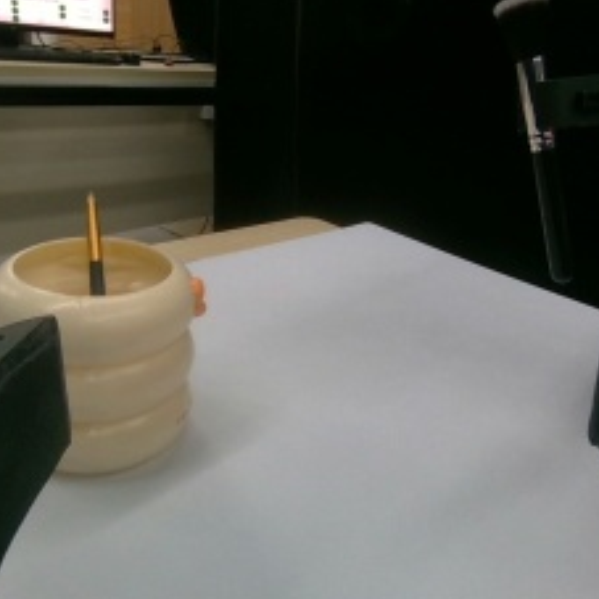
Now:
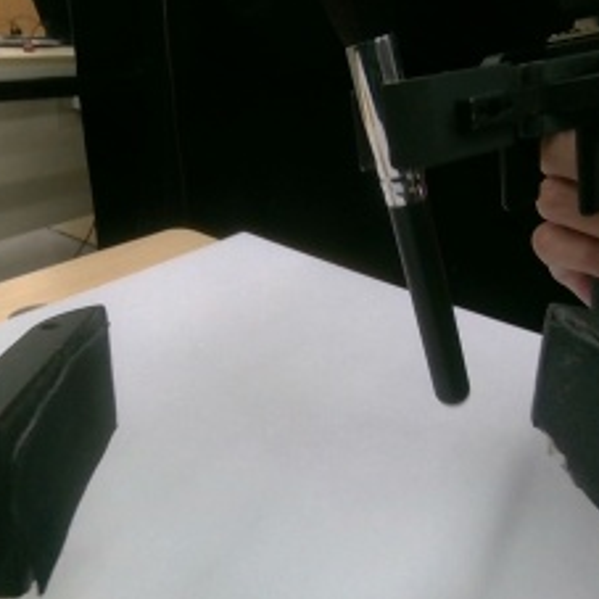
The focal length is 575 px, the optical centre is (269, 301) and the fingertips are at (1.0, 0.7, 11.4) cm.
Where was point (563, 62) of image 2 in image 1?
out of view
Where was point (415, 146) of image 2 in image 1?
[549, 117]
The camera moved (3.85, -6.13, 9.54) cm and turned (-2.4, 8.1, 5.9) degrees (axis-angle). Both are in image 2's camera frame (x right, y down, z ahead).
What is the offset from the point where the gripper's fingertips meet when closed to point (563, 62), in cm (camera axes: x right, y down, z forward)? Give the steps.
In image 1: out of view, so can't triangulate
Depth ~ 15.6 cm
Right of the camera = (x - centre x) * depth / focal length = (563 - 269) * 15.6 / 575 = 8.0 cm
Down from the camera = (y - centre y) * depth / focal length = (62 - 301) * 15.6 / 575 = -6.5 cm
Offset = (right, down, depth) - fingertips = (8.0, -6.5, 15.6) - (1.0, 0.7, 11.4) = (7.0, -7.2, 4.2) cm
Would the fingertips close on that exact spot? no
